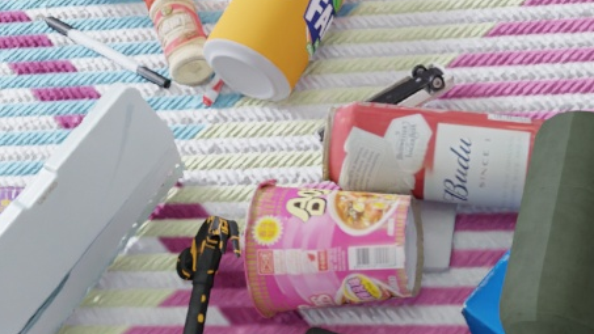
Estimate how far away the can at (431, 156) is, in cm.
86.6
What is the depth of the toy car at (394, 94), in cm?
93.0
